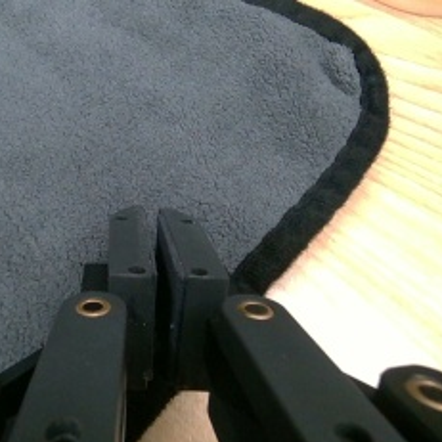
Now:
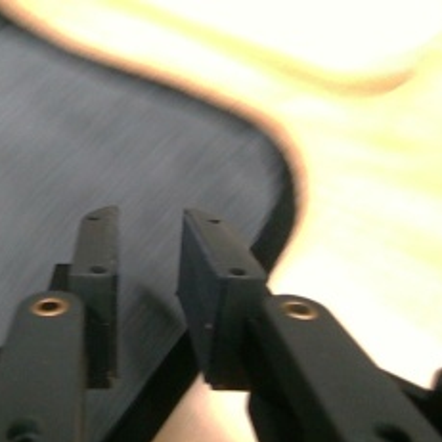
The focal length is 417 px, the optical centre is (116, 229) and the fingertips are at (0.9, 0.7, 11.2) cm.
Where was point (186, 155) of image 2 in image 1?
[265, 63]
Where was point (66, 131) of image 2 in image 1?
[130, 35]
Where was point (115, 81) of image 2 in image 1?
out of view
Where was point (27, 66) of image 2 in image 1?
out of view
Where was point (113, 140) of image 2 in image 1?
[183, 46]
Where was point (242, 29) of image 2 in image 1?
out of view
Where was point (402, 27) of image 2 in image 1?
out of view
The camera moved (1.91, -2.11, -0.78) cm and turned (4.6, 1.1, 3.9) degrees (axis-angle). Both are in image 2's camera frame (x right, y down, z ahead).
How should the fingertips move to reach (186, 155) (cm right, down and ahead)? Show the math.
Match in image 1: (265, 63)
Lens distortion: small
With the camera's turn undone = (265, 63) rotated by (-4.6, -1.1, -3.9) degrees = (242, 93)
Parallax in y = 93 - 155 = -62 px
Pixels from centre = 93 - 229 = -136 px
Depth = (focal length * move down - pixels from centre * move ahead) / parallax = (417 * (-2.11) - (-136) * (-0.78)) / (-62) = (-879.87 - 106.08) / (-62) = -985.95 / (-62) = 15.9 cm
Right of the camera = (x - centre x) * depth / focal length = (186 - 116) * 15.9 / 417 = 2.7 cm
Down from the camera = (y - centre y) * depth / focal length = (155 - 229) * 15.9 / 417 = -2.8 cm
Offset = (right, down, depth) - fingertips = (2.7, -2.8, 15.9) - (0.9, 0.7, 11.2) = (1.8, -3.5, 4.7) cm
Is that point where the fingertips would close? no
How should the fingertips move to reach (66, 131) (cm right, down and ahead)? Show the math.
Match in image 1: (130, 35)
Lens distortion: small
With the camera's turn undone = (130, 35) rotated by (-4.6, -1.1, -3.9) degrees = (110, 74)
Parallax in y = 74 - 131 = -57 px
Pixels from centre = 74 - 229 = -155 px
Depth = (focal length * move down - pixels from centre * move ahead) / parallax = (417 * (-2.11) - (-155) * (-0.78)) / (-57) = (-879.87 - 120.9) / (-57) = -1000.77 / (-57) = 17.6 cm
Right of the camera = (x - centre x) * depth / focal length = (66 - 116) * 17.6 / 417 = -2.1 cm
Down from the camera = (y - centre y) * depth / focal length = (131 - 229) * 17.6 / 417 = -4.1 cm
Offset = (right, down, depth) - fingertips = (-2.1, -4.1, 17.6) - (0.9, 0.7, 11.2) = (-3.0, -4.8, 6.4) cm
Is that point where the fingertips would close? no
